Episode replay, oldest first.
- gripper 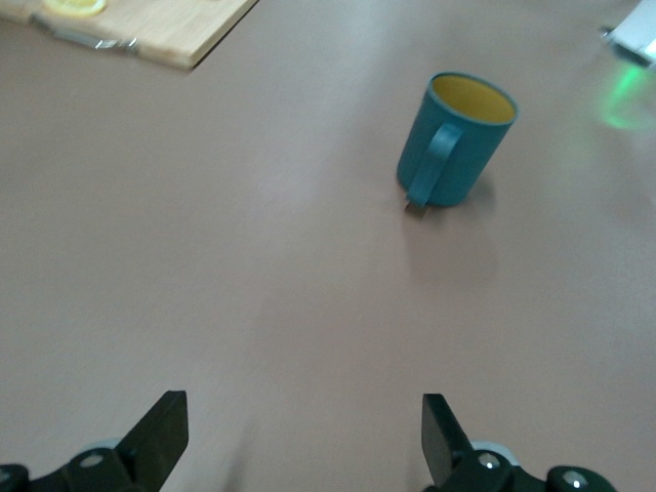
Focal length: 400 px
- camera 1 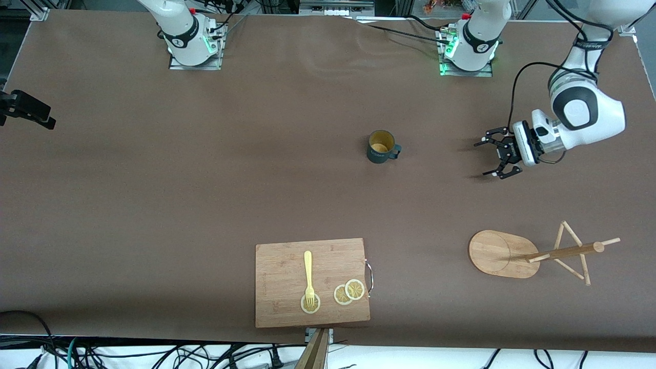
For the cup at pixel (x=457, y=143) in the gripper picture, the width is 2.9 inches.
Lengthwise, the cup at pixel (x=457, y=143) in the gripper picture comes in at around 5.4 inches.
